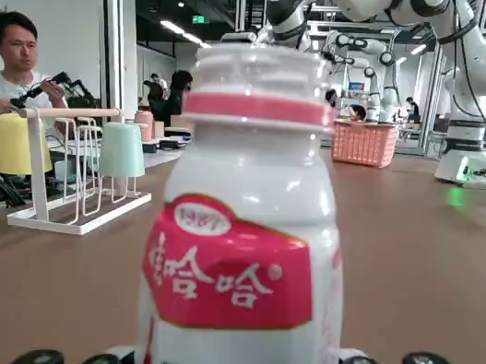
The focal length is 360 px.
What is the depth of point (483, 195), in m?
1.03
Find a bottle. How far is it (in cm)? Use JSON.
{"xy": [239, 306], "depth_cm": 7.8}
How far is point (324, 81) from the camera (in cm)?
8.7
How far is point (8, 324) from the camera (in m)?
0.32
